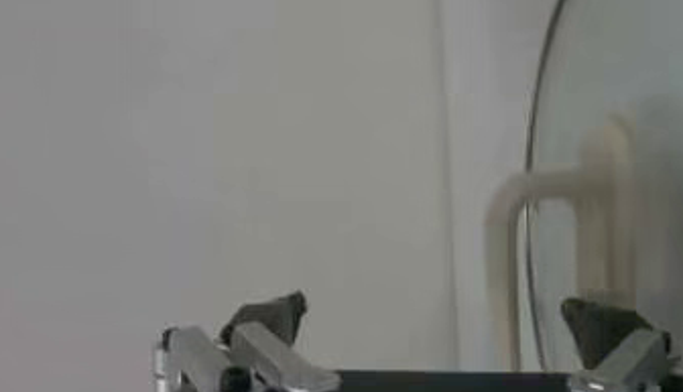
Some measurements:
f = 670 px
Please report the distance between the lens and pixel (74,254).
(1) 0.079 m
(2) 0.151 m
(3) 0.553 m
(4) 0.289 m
3
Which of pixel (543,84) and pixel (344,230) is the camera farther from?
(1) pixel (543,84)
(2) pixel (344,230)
2
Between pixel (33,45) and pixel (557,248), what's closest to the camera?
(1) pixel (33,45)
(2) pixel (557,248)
2
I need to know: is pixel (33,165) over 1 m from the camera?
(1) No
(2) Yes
1
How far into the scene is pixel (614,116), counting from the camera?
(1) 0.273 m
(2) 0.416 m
1
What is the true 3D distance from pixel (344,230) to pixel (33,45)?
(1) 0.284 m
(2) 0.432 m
1
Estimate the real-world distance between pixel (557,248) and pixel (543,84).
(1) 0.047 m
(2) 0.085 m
2
